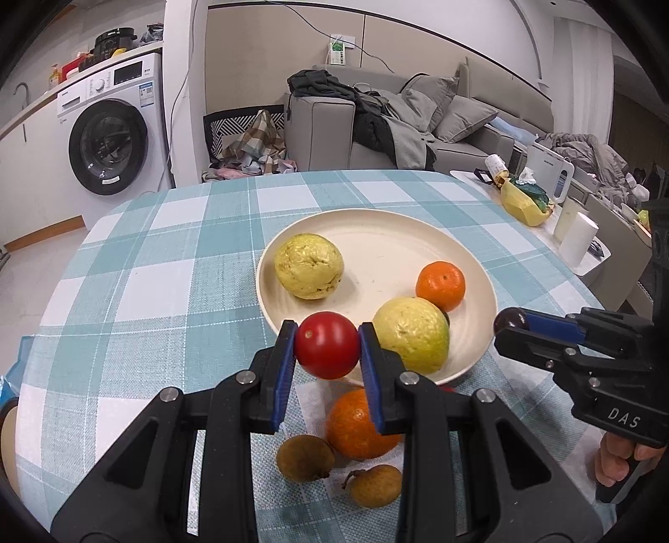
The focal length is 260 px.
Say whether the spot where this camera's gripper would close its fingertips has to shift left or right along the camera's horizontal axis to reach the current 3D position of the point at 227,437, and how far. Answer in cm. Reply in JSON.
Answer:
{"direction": "left", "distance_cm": 2.6}

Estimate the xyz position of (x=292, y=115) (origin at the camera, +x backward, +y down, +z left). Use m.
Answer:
(-1.176, -0.762, 0.177)

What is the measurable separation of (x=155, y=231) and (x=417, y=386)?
0.323m

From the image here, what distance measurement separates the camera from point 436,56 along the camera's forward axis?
4.666ft

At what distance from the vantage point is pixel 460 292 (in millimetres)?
176

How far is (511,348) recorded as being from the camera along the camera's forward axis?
0.114 meters

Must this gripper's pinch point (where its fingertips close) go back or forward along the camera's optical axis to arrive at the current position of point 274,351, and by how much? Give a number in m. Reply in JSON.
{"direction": "back", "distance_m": 0.035}

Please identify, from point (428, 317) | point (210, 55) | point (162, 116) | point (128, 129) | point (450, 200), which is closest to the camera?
point (428, 317)

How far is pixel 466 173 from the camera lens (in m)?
0.821

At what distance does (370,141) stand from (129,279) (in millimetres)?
1041

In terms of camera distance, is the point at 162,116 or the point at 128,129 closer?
the point at 128,129

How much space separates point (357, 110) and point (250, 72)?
2.852ft

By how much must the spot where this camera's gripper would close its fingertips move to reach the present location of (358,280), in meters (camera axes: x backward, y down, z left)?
(-0.089, -0.019, -0.027)

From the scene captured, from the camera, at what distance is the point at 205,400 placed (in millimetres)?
69

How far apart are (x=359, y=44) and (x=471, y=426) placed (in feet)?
6.478

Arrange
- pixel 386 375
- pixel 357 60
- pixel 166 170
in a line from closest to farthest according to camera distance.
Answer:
pixel 386 375, pixel 166 170, pixel 357 60

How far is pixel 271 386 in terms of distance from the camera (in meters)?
0.076

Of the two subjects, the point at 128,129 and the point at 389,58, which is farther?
the point at 389,58

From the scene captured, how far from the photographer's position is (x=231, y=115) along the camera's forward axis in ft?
4.442

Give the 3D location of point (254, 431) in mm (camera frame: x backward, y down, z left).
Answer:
(-66, 54, 23)

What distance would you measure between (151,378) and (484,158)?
1.675 m

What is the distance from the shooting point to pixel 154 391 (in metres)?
0.129

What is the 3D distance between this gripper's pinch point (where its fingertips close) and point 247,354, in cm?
6.9

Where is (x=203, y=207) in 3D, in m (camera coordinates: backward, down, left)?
(-0.315, -0.073, 0.166)

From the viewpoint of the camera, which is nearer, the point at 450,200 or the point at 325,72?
the point at 450,200

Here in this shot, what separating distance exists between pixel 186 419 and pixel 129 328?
15.7 centimetres

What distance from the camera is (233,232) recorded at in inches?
10.78
